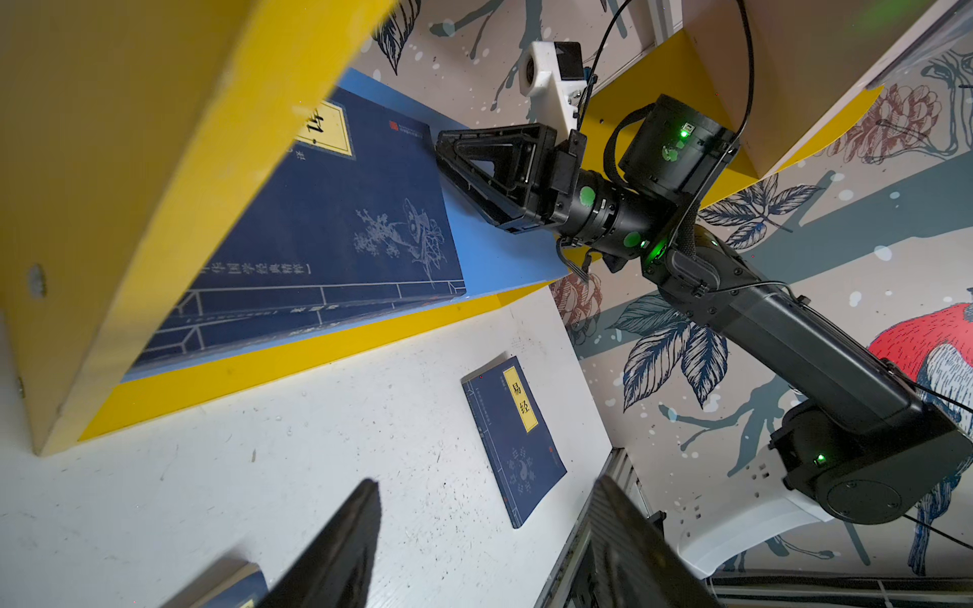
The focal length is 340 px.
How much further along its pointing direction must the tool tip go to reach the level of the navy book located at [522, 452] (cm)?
28.3 centimeters
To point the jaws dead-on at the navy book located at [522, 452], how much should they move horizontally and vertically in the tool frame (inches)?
2.3 inches to the right, 12.6 inches down
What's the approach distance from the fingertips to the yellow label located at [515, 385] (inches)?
14.1 inches
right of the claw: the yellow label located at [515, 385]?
yes
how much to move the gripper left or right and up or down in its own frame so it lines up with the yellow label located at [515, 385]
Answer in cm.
5.2 centimeters to the right, 26.7 centimeters down
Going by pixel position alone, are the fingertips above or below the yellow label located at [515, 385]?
below
